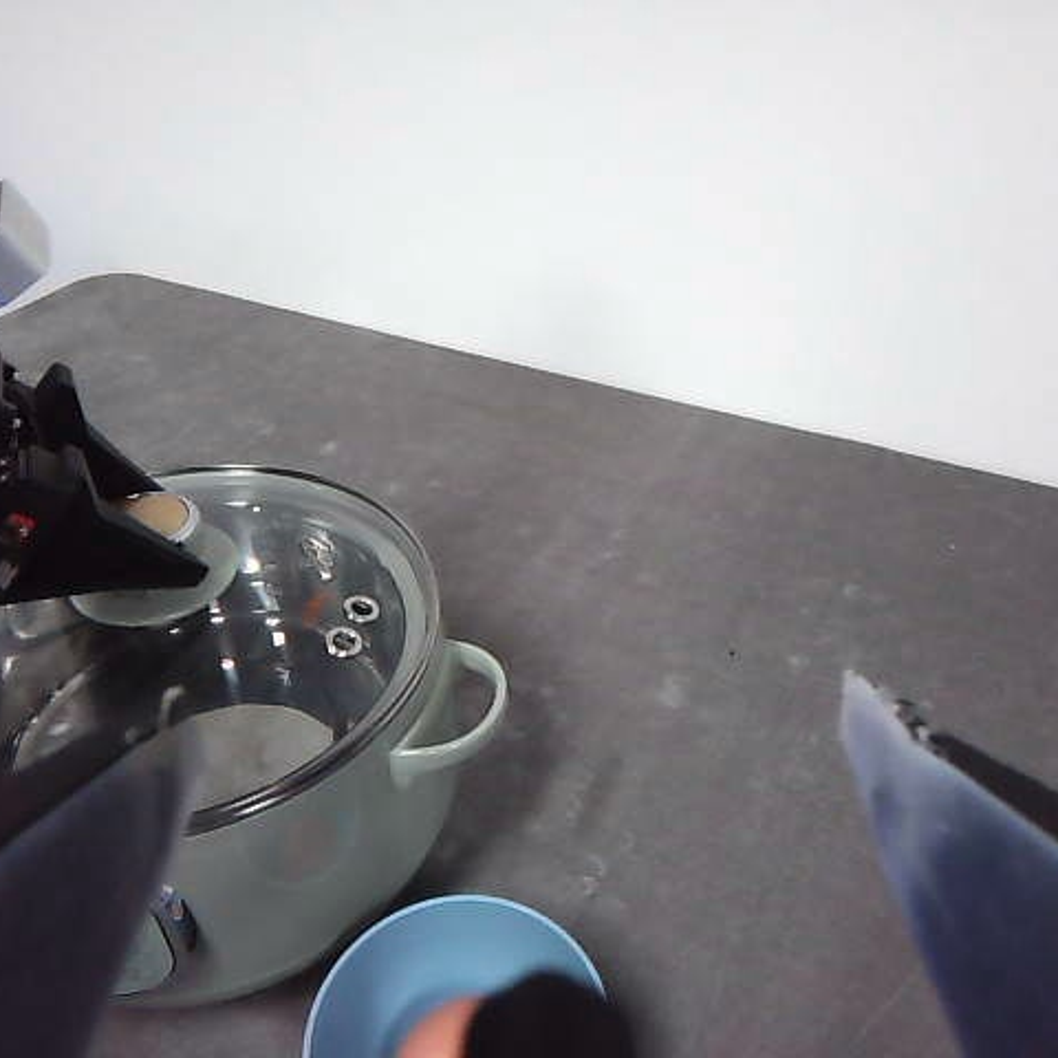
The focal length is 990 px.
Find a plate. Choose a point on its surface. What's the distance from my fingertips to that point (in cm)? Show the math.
Where the fingertips would meet: at (530, 717), depth ≈ 13.4 cm
Plate: at (371, 979), depth ≈ 41.4 cm
Forward = object depth − fingertip depth = 41.4 − 13.4 = 28.0 cm
Right of the fingertips ≈ -6.6 cm
Down from the fingertips ≈ 16.3 cm
Straight-line distance = √(forward² + right² + down²) = √(28.0² + (-6.6)² + 16.3²) = 33.1 cm
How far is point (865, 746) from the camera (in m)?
0.129
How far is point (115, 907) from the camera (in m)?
0.108
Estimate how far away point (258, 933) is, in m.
0.401
